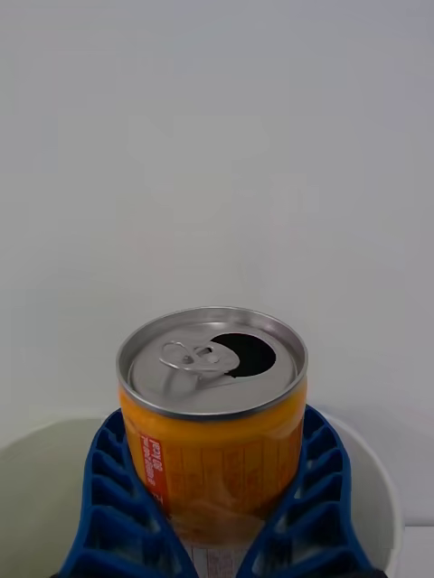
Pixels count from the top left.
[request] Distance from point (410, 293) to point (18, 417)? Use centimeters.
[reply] Looks like 45.0 centimeters.
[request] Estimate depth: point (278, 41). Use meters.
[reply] Close to 0.250 meters.
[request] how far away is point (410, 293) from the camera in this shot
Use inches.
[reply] Around 12.8 inches.
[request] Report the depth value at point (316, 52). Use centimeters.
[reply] Its depth is about 25.2 centimeters.
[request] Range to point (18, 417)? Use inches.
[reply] Point (18, 417) sits about 16.5 inches away.
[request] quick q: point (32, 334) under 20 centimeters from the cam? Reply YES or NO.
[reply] NO
